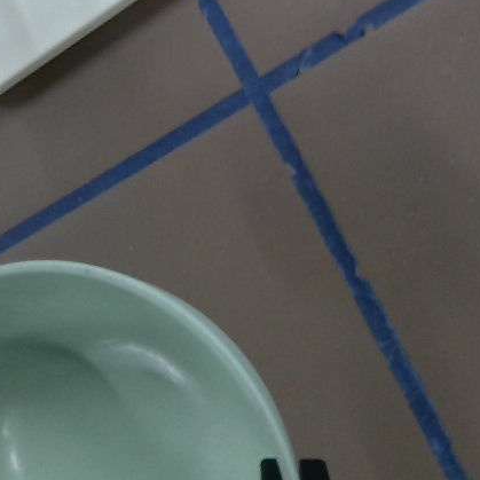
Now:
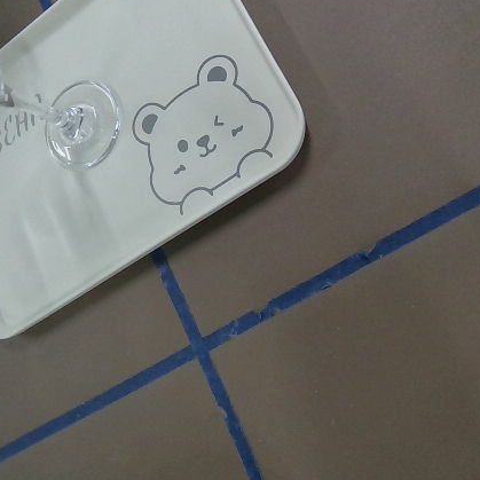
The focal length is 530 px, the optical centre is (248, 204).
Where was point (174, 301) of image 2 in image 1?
[219, 34]
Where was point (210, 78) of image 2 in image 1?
out of view
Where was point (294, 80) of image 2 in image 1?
out of view
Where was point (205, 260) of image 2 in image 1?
out of view
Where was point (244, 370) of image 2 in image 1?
[321, 112]
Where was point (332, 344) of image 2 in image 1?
[450, 62]
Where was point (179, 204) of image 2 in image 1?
out of view
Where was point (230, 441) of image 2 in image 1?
[300, 206]
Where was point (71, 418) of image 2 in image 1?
[71, 204]
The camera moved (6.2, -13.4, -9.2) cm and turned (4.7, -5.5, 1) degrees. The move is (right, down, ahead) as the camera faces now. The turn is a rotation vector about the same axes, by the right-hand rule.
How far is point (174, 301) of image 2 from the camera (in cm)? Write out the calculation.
Match in image 1: (219, 34)
Lens distortion: small
With the camera's turn undone = (219, 34) rotated by (-4.7, 5.5, -1) degrees = (268, 81)
Parallax in y = 81 - 301 = -220 px
Pixels from centre = 81 - 204 = -123 px
Depth = (focal length · move down - pixels from centre · move ahead) / parallax = (530 · (-13.4) - (-123) · (-9.2)) / (-220) = (-7102 - 1131.6) / (-220) = -8233.6 / (-220) = 37.4 cm
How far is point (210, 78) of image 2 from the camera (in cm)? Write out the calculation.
Match in image 1: out of view, so can't triangulate
Depth ≈ 38.1 cm
